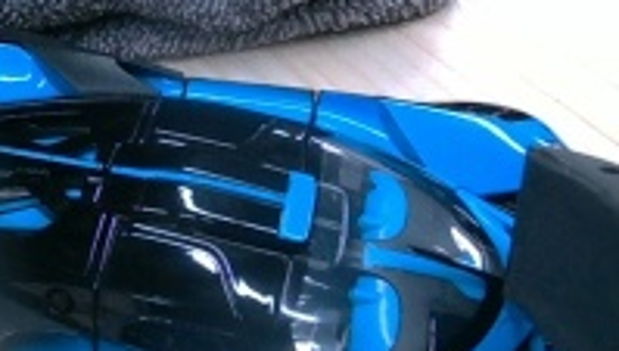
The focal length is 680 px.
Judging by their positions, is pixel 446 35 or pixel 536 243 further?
pixel 446 35

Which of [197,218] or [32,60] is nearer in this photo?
[197,218]

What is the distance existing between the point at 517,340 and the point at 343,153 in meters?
0.037

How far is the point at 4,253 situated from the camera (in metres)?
0.096

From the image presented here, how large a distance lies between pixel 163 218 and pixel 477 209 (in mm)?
52

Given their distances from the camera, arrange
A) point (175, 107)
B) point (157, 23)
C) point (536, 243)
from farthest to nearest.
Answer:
point (157, 23), point (175, 107), point (536, 243)

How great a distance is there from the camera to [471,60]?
6.52 inches

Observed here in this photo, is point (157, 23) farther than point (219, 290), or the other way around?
point (157, 23)

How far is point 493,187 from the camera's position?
11.9 centimetres

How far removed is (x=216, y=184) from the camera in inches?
3.92

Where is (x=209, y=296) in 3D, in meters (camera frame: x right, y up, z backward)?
(-0.014, -0.017, -0.095)

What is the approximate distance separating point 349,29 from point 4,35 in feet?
0.271

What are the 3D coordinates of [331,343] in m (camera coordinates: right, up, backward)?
(0.003, -0.024, -0.099)

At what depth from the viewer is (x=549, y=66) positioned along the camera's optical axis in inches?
6.54

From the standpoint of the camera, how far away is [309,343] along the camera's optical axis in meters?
0.097

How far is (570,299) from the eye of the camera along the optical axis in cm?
8.5

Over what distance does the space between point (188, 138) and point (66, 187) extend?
0.067 feet

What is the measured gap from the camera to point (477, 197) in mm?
118

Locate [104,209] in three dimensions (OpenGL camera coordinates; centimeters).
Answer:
(-3.0, -0.5, -9.7)

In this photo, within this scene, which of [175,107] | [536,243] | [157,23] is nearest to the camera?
[536,243]

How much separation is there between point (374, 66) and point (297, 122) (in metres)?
0.050

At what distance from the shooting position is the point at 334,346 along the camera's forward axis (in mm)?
99
